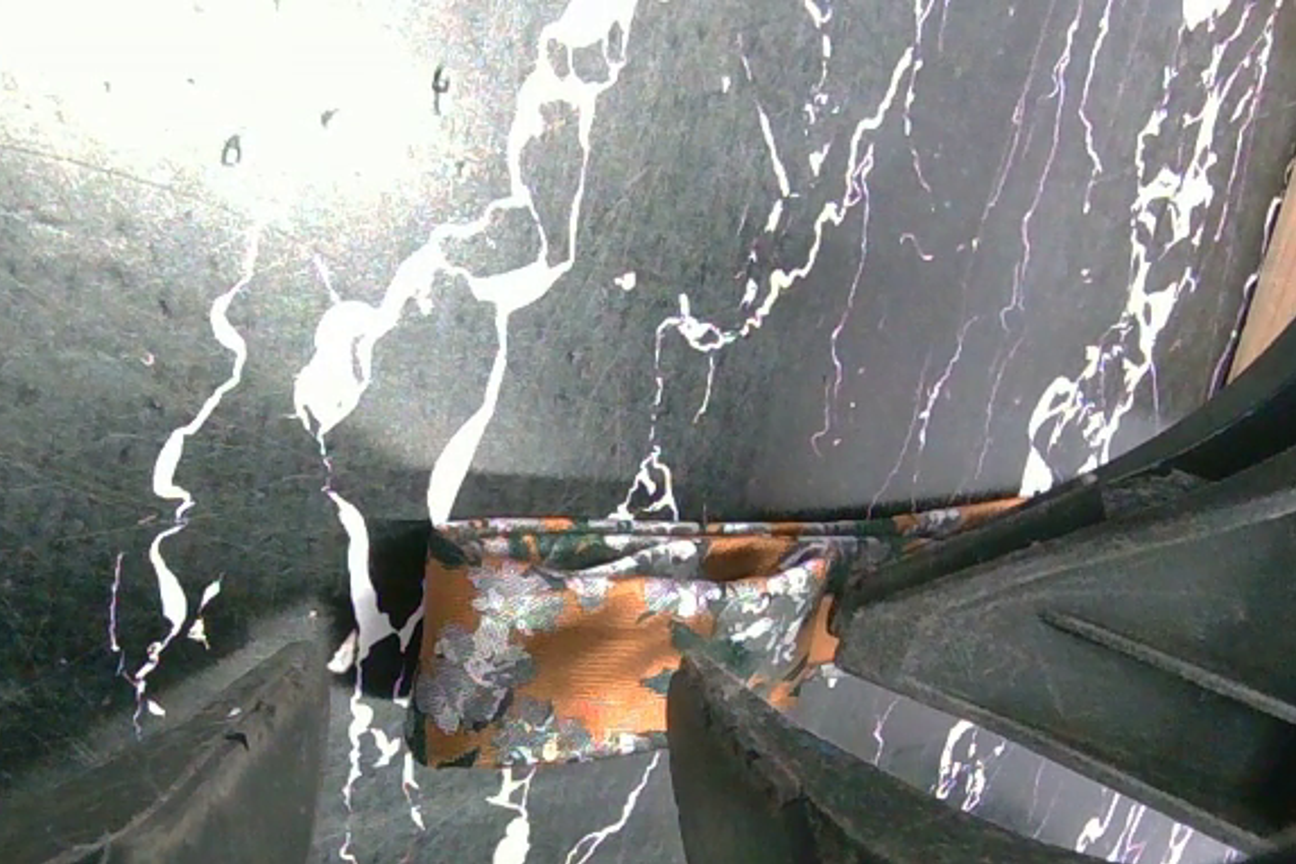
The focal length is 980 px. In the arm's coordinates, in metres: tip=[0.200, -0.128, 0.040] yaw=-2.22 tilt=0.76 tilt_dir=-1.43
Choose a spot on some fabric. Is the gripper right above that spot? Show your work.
Fabric: pixel (571, 600)
Spot straight below the gripper: (475, 655)
Gap right in the picture ≈ 0.016 m
Gap up in the picture ≈ 0.007 m
Picture right, in the arm's axes = (cos(yaw), sin(yaw)) = (cos(-2.22), sin(-2.22)) = (-0.605, -0.797)
Picture up, in the arm's axes = (-sin(yaw), cos(yaw)) = (0.797, -0.605)
Move = gap right × picture right + gap up × picture up = 0.016 × (-0.605, -0.797) + 0.007 × (0.797, -0.605) = (-0.004, -0.017) m
Target = tip + move = (0.200, -0.128) + (-0.004, -0.017) = (0.196, -0.145) m
Length of the move = √((-0.004)² + (-0.017)²) = 0.017 m
Lined up (within 0.02 m)? 0.017 < 0.02, so yes
